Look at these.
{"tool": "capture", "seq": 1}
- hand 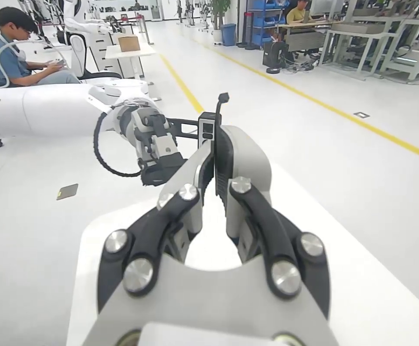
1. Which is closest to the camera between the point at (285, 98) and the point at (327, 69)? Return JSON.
{"estimate": "point at (285, 98)"}
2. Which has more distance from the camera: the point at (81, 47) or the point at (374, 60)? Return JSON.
{"estimate": "point at (374, 60)"}
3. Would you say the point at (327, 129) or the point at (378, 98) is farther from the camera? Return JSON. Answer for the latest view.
{"estimate": "point at (378, 98)"}
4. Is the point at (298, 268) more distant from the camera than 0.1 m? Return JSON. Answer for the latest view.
{"estimate": false}
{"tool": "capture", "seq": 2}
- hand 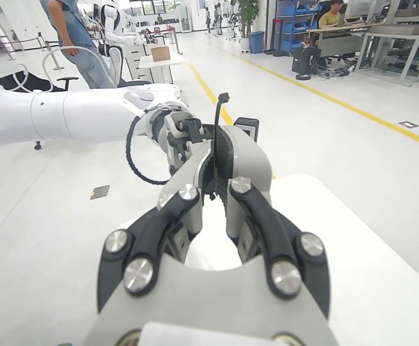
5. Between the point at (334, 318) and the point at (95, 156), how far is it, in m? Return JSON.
{"estimate_m": 2.21}
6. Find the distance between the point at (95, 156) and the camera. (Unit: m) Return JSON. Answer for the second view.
{"estimate_m": 2.03}
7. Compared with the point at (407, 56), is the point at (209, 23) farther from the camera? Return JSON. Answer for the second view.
{"estimate": true}
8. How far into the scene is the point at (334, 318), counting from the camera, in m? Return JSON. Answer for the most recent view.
{"estimate_m": 0.38}
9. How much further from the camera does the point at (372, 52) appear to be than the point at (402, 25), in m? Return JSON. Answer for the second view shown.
{"estimate_m": 0.66}
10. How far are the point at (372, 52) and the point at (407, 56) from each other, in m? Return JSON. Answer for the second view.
{"estimate_m": 0.53}
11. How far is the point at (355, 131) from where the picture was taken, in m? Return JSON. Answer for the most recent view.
{"estimate_m": 1.89}
